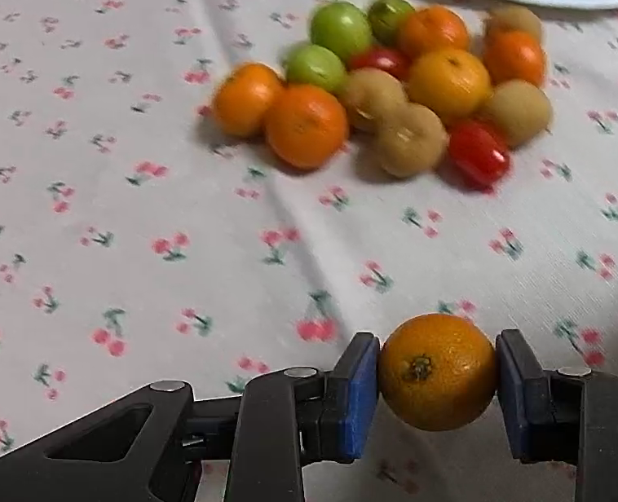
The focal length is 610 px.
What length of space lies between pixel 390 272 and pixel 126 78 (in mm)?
180

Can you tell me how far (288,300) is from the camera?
212 mm

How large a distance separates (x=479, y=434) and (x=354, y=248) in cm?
8.1

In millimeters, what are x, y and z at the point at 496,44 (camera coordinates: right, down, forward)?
(79, -89, 243)

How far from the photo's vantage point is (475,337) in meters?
0.139

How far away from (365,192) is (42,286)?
5.36 inches

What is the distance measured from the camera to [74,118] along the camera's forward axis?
0.286 m

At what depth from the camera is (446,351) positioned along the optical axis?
0.136 m

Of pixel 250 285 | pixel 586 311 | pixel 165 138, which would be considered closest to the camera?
pixel 586 311

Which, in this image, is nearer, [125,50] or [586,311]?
[586,311]

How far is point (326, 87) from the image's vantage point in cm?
24.7

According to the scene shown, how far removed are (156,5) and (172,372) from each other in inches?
9.16

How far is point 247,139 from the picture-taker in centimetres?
26.0

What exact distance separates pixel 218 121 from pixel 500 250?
128mm

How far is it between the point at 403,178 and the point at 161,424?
0.167m

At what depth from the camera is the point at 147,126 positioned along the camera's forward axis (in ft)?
0.905

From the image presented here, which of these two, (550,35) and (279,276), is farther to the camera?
(550,35)

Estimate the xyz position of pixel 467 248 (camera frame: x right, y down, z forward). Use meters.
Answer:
(0.057, 0.000, 0.213)

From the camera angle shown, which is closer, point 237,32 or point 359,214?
point 359,214

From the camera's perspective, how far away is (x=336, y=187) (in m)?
0.238

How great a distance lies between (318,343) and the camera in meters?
0.201

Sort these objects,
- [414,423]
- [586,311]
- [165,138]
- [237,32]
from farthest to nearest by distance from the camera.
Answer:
[237,32] → [165,138] → [586,311] → [414,423]

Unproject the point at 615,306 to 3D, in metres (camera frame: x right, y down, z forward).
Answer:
(0.104, 0.021, 0.190)
